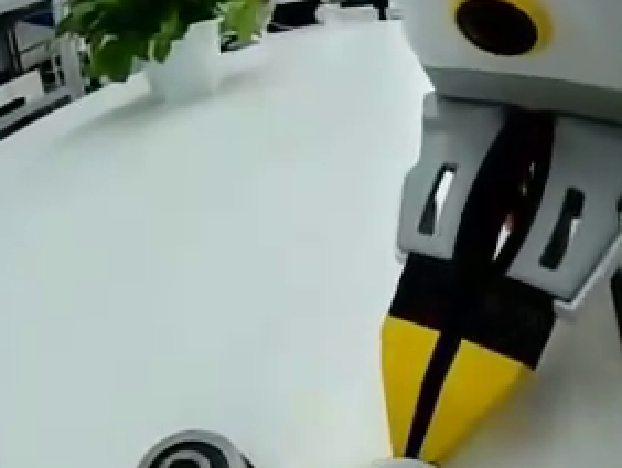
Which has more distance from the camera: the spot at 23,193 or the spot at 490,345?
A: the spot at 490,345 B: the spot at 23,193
B
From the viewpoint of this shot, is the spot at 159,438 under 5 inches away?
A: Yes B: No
B
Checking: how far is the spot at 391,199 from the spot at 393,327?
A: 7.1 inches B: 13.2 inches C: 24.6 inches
A
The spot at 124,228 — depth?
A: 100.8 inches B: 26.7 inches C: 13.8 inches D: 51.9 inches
C
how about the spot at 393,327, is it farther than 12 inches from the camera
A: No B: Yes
A
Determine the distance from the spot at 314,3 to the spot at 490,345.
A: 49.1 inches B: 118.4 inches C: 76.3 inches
C
